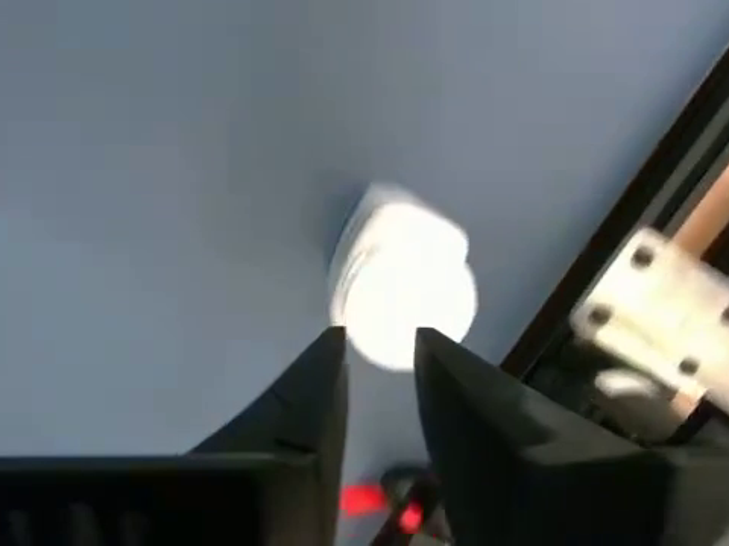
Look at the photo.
To make the white-capped white bottle located at (401, 288) bump the black frame rail located at (652, 214) by a sideways shove, should the shove go rightward or leftward, as the camera sees it?
(a) rightward (b) leftward
Answer: (a) rightward
If depth is the z coordinate along the optical axis, pointing away from the lens, is the depth of the black frame rail located at (652, 214) higher than that of the white-capped white bottle located at (401, 288)?
(a) yes (b) no
Answer: (a) yes
If the white-capped white bottle located at (401, 288) were picked up and set down right beside the black frame rail located at (652, 214), would it have moved mostly away from the camera or toward the camera?
(a) toward the camera (b) away from the camera
Answer: (b) away from the camera
To pan the camera from the white-capped white bottle located at (401, 288) toward the black frame rail located at (652, 214), which way should it turn, right or left?
(a) right (b) left
Answer: (a) right
